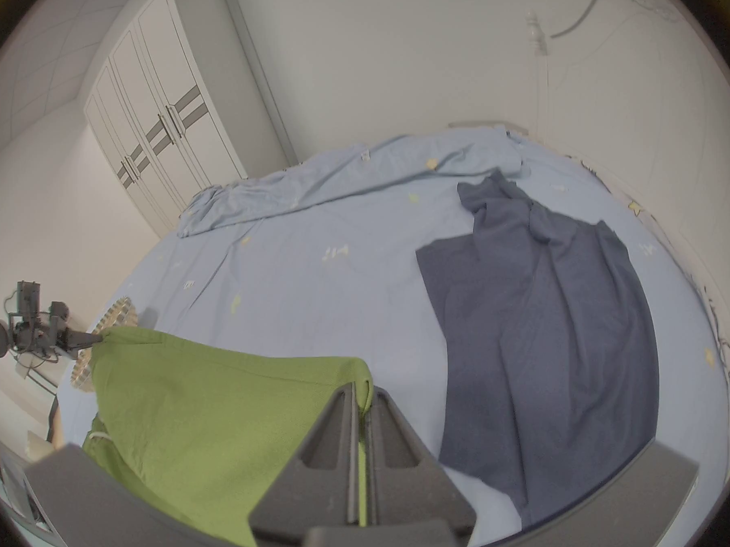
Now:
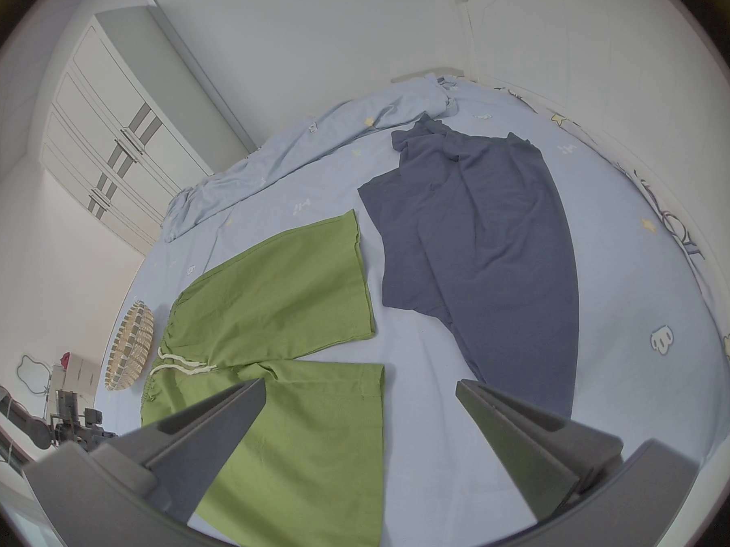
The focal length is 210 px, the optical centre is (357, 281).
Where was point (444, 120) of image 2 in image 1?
[518, 182]
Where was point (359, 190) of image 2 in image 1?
[417, 253]
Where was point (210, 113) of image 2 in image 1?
[260, 115]
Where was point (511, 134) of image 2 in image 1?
[602, 223]
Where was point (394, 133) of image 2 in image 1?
[461, 185]
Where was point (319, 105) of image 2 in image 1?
[370, 135]
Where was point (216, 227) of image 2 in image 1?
[230, 242]
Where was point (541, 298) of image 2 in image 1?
[620, 470]
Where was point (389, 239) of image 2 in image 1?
[457, 348]
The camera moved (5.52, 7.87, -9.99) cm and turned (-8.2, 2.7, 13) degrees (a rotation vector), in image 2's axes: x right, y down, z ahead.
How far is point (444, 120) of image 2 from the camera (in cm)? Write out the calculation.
In image 1: (518, 182)
Lens distortion: too large to triangulate
Estimated depth ≈ 48.0 cm
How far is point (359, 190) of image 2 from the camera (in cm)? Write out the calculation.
In image 1: (417, 253)
Lens distortion: small
Without the rotation = (417, 253) rotated by (8.2, -2.7, -13) degrees = (397, 210)
Shift in x = 397 - 359 = 38 px
Pixels from centre = 397 - 357 = 40 px
Depth = (focal length · move right - pixels from centre · move ahead) / shift = (210 · 5.52 - 40 · (-9.99)) / 38 = (1159.2 - (-399.6)) / 38 = 1558.8 / 38 = 41.0 cm
